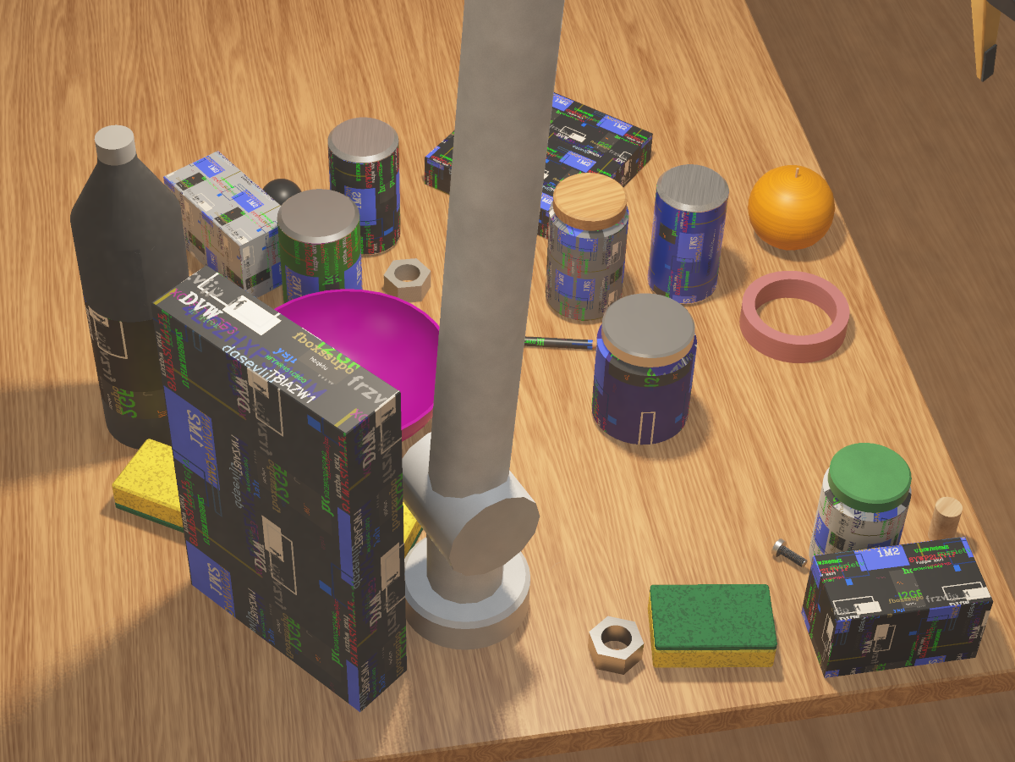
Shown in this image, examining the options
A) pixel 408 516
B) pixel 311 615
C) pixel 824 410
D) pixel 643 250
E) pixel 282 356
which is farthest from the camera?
pixel 643 250

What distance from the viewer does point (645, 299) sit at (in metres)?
1.719

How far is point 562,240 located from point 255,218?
0.937 feet

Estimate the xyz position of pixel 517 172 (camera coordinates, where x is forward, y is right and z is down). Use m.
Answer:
(1.283, 0.006, -0.134)

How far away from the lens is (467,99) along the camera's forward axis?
49.48 inches

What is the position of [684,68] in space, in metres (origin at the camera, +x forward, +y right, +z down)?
(2.137, 0.190, -0.335)

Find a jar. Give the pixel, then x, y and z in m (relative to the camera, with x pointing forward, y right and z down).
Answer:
(644, 369), at (1.683, 0.115, -0.010)

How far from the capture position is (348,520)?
4.541 ft

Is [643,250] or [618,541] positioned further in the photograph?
[643,250]

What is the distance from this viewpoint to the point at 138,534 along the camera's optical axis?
5.470ft

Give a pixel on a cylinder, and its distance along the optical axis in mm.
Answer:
(945, 519), 1655 mm

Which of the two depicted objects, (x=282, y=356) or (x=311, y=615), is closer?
(x=282, y=356)

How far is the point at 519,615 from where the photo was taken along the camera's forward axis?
1595mm

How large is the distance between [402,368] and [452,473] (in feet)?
1.083

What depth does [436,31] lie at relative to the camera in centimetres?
217.3

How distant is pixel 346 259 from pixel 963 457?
4.192 ft

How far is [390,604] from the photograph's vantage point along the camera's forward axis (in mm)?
1496

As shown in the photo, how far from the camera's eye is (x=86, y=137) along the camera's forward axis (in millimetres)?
2032

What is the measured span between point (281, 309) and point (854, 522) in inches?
21.51
